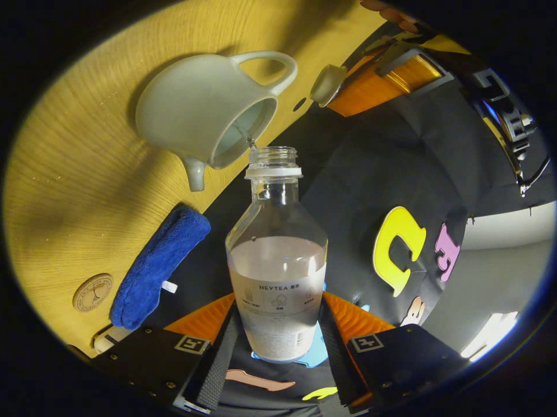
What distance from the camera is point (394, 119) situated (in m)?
0.570

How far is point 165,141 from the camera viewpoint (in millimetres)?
76

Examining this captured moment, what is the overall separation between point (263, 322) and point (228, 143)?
130 millimetres

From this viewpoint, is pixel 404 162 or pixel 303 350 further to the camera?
pixel 404 162

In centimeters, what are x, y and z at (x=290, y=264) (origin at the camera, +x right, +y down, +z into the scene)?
(0.6, 3.0, 8.4)

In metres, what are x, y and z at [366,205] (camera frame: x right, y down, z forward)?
(0.283, -0.011, 0.547)

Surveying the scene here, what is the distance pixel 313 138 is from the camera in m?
0.581

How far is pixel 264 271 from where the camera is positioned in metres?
0.084

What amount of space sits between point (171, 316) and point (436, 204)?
3.815ft

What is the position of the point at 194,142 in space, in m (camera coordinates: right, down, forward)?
(-0.038, -0.035, 0.073)

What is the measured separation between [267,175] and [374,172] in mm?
612

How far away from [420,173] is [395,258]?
452 millimetres

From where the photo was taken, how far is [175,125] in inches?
2.72

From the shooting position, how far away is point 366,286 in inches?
19.46

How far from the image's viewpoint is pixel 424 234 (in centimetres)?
60.5

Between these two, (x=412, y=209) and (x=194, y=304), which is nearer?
(x=194, y=304)

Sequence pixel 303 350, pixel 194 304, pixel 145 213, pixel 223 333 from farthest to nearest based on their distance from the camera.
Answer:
pixel 194 304, pixel 145 213, pixel 303 350, pixel 223 333

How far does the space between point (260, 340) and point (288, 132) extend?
2.010ft

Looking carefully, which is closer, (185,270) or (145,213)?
(145,213)

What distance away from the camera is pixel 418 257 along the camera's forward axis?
580 millimetres

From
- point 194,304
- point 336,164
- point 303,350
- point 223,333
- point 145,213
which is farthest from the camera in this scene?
point 336,164

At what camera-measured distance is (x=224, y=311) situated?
0.101m

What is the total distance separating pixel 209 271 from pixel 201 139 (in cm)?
42.2
